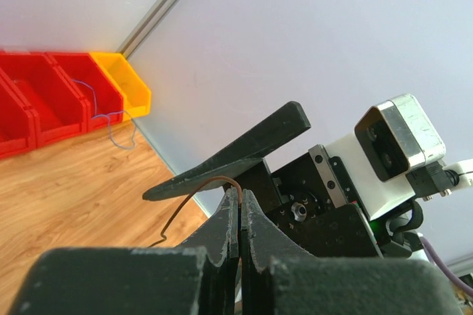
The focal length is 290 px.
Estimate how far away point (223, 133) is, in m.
0.84
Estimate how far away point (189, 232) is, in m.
0.77
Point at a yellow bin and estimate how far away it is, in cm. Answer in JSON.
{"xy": [116, 68], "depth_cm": 82.7}
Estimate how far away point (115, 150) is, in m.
0.72
